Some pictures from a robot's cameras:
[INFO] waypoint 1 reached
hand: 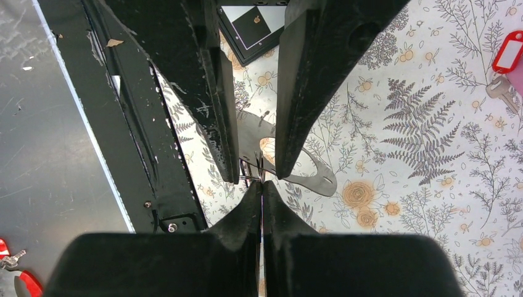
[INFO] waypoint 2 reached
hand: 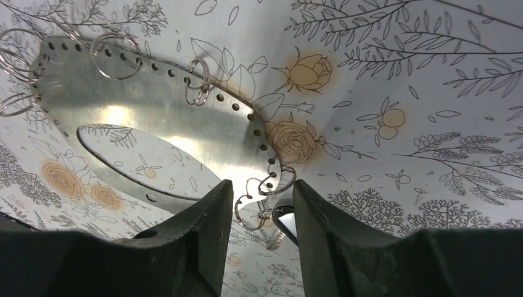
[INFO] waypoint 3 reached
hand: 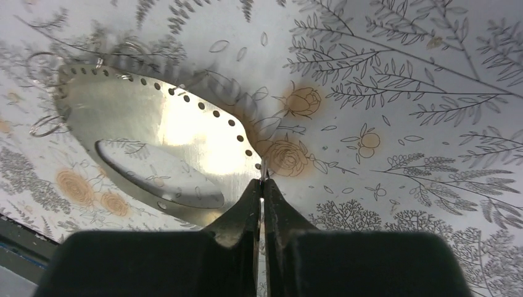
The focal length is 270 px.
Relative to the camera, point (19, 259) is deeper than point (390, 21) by 8.8 inches.
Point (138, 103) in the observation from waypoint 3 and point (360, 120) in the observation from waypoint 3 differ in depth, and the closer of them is point (360, 120) in the observation from waypoint 3.
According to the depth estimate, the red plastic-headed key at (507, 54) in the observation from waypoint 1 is 12.4 inches from the camera.
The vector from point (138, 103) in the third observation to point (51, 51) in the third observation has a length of 2.7 inches.
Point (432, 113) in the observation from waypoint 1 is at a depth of 13.6 inches.
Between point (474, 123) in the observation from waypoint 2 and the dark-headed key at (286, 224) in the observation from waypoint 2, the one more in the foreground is point (474, 123) in the observation from waypoint 2.
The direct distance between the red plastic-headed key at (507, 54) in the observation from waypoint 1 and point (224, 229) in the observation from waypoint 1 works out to 16.0 inches.
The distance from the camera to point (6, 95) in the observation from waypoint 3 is 8.3 inches.
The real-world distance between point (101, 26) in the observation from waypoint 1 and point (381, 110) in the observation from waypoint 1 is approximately 15.2 inches.
